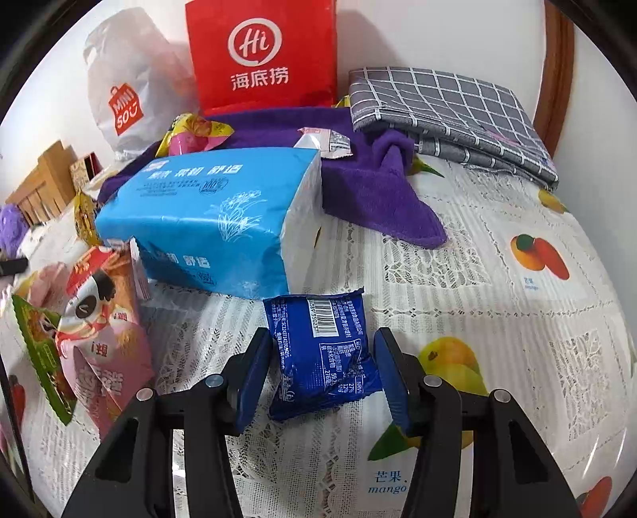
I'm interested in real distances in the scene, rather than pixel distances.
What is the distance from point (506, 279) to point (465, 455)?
4.89 inches

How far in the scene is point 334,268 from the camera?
0.153 meters

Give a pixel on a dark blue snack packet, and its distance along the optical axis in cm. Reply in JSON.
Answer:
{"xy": [323, 355], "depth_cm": 10.3}

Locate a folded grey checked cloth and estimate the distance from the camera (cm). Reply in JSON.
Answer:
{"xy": [450, 116], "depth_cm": 25.0}

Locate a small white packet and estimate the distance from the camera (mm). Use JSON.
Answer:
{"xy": [325, 142], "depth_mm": 234}

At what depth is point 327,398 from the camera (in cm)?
9.6

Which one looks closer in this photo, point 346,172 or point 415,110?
point 346,172

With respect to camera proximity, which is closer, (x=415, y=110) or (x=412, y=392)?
(x=412, y=392)

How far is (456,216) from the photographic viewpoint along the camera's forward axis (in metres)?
0.187

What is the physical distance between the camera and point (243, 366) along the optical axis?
81 millimetres

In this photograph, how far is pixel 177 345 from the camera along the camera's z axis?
0.386 ft

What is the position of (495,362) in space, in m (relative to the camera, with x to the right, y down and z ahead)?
(0.097, 0.051, 0.106)

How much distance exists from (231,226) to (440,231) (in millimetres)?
140

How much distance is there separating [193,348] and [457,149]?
0.327 m

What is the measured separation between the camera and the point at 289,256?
0.375 ft

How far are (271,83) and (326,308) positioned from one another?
1.123ft

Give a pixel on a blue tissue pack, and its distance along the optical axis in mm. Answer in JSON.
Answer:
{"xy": [211, 215], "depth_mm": 101}

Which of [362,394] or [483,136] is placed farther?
[483,136]

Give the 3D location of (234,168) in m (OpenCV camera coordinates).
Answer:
(-0.050, -0.058, 0.123)

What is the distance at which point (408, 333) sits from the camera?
12.3 centimetres

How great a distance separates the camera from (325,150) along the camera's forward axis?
0.768 ft

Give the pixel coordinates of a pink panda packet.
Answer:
(100,339)
